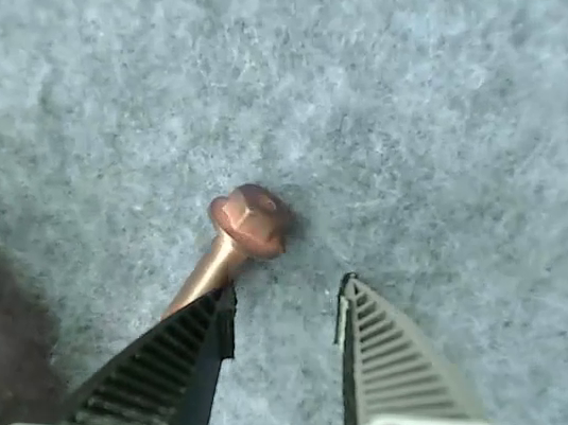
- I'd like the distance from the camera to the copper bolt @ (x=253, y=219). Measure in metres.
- It's about 0.111 m away.
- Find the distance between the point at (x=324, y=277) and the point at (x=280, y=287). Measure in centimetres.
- approx 1.2 cm
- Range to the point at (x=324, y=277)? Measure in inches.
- 5.0 in or so.
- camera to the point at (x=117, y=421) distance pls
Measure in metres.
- That's 0.079 m.
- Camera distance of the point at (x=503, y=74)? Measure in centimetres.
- The point at (x=503, y=74) sits about 11.0 cm away.
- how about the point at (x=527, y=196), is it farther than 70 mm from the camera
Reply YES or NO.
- YES
